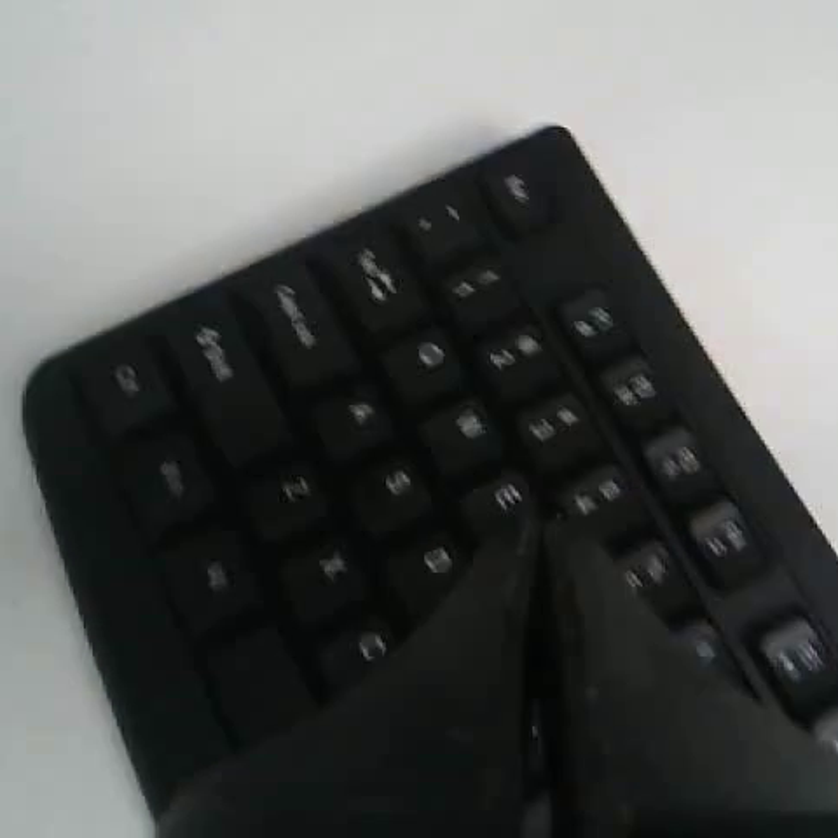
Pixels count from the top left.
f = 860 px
Measured at the fingertips, my distance to the keyboard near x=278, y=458 is 0.084 metres.
